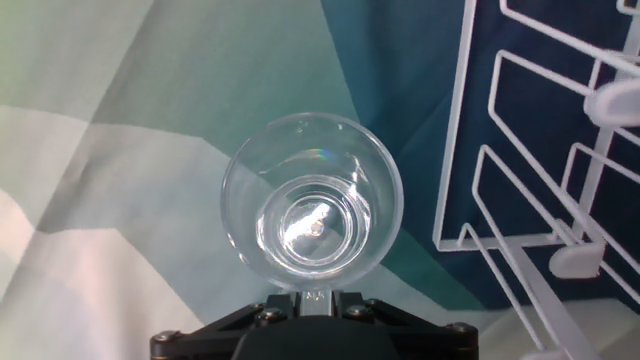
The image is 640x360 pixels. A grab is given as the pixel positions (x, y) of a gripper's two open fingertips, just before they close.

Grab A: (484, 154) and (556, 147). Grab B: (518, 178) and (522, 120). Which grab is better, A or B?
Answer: A

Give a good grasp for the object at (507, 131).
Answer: [[489, 148], [550, 152]]

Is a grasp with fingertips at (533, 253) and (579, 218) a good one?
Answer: No

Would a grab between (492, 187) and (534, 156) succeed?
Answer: No

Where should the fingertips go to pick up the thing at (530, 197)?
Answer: [[518, 217], [552, 193]]

